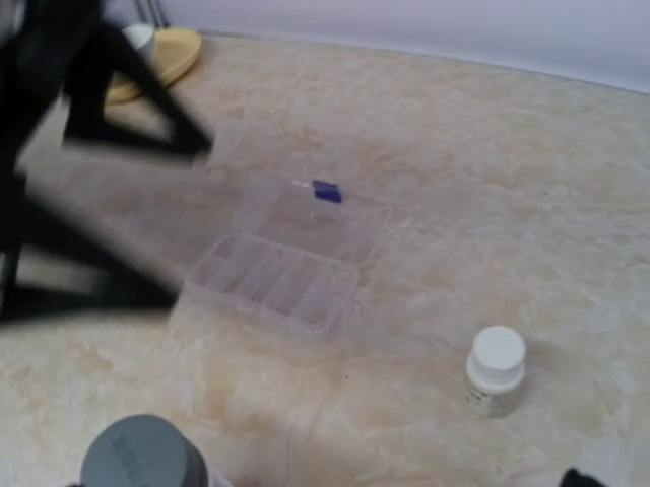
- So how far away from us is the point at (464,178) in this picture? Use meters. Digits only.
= 0.460
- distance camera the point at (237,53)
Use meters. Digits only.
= 0.727
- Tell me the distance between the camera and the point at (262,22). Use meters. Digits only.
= 0.778
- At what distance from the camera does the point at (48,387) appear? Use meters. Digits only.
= 0.366
